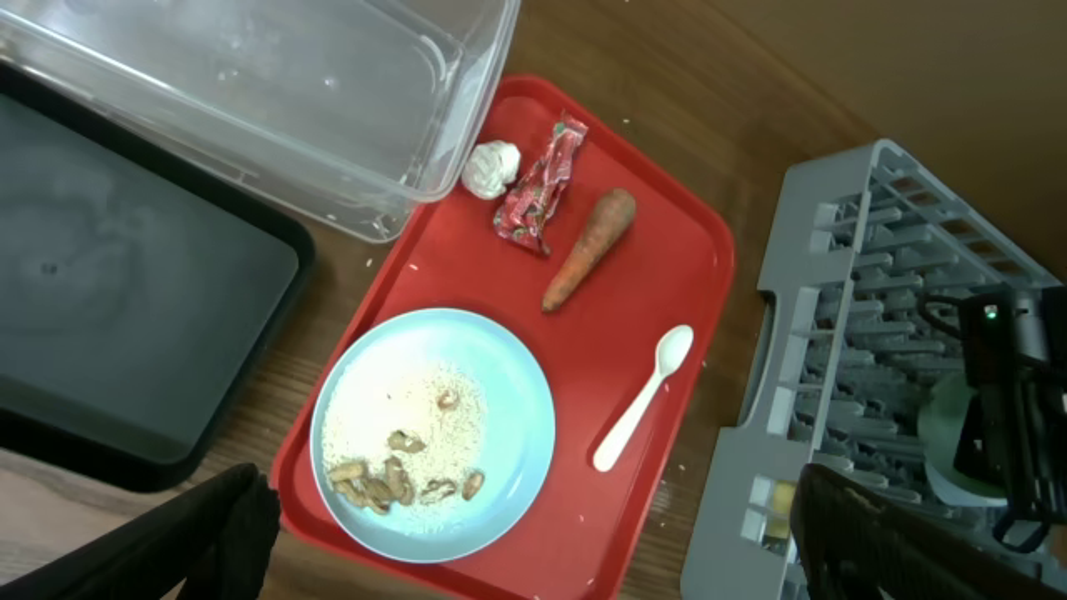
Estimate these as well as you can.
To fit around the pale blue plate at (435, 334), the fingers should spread 18 cm.
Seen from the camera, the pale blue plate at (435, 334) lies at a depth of 41 cm.
